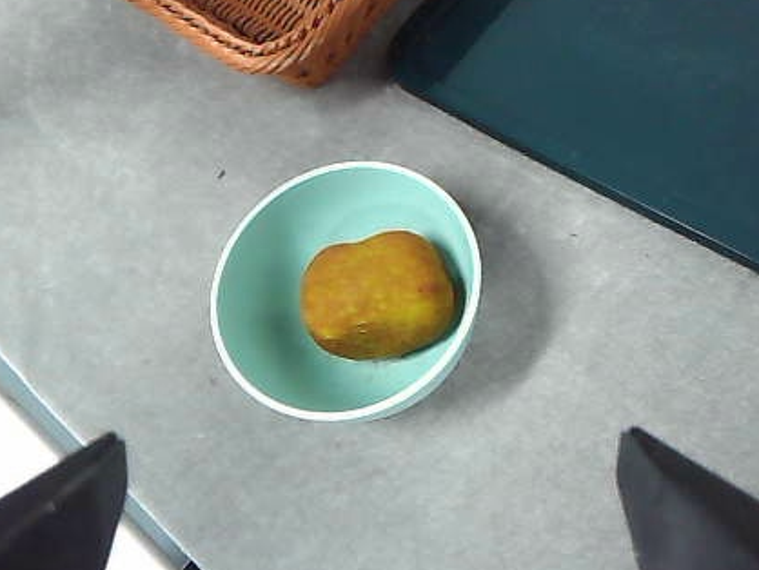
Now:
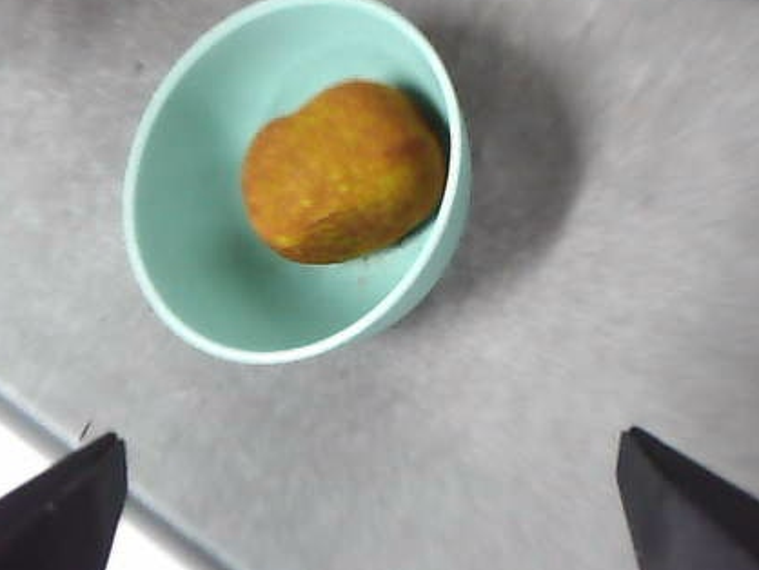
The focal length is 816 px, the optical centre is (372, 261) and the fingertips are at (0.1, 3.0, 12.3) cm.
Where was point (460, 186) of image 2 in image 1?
[471, 325]
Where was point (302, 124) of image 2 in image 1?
[361, 253]
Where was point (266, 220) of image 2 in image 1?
[316, 315]
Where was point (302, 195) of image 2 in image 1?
[350, 303]
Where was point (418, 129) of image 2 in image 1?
[443, 277]
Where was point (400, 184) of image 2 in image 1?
[423, 313]
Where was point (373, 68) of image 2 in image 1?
[417, 225]
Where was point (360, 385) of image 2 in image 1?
[350, 457]
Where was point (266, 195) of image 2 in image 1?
[322, 297]
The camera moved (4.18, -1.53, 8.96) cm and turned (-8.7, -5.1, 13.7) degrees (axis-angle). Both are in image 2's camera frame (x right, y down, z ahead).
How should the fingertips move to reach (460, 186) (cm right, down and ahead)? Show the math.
In image 1: (471, 325)
Lens distortion: small
Without the rotation = (471, 325) rotated by (8.7, 5.1, -13.7) degrees = (543, 167)
Shift in x = 543 − 460 = 83 px
Pixels from centre = 543 − 372 = 171 px
Depth = (focal length × move right − pixels from centre × move ahead) / shift = (816 × 4.18 − 171 × 8.96) / 83 = (3410.88 − 1532.16) / 83 = 1878.72 / 83 = 22.6 cm
Right of the camera = (x − centre x) × depth / focal length = (460 − 372) × 22.6 / 816 = 2.4 cm
Down from the camera = (y − centre y) × depth / focal length = (186 − 261) × 22.6 / 816 = -2.1 cm
From the fingertips = (right, down, depth) − fingertips = (2.4, -2.1, 22.6) − (0.1, 3.0, 12.3) = (2.3, -5.1, 10.3) cm
If I closed now, would that point be between the fingertips? no
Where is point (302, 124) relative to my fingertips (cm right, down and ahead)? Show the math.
In image 1: (361, 253)
Lens distortion: small
Without the rotation = (361, 253) rotated by (8.7, 5.1, -13.7) degrees = (417, 123)
Shift in x = 417 − 302 = 115 px
Pixels from centre = 417 − 372 = 45 px
Depth = (focal length × move right − pixels from centre × move ahead) / shift = (816 × 4.18 − 45 × 8.96) / 115 = (3410.88 − 403.2) / 115 = 3007.68 / 115 = 26.2 cm
Right of the camera = (x − centre x) × depth / focal length = (302 − 372) × 26.2 / 816 = -2.2 cm
Down from the camera = (y − centre y) × depth / focal length = (124 − 261) × 26.2 / 816 = -4.4 cm
From the fingertips = (right, down, depth) − fingertips = (-2.2, -4.4, 26.2) − (0.1, 3.0, 12.3) = (-2.3, -7.4, 13.9) cm
If I closed now, would that point be between the fingertips? no
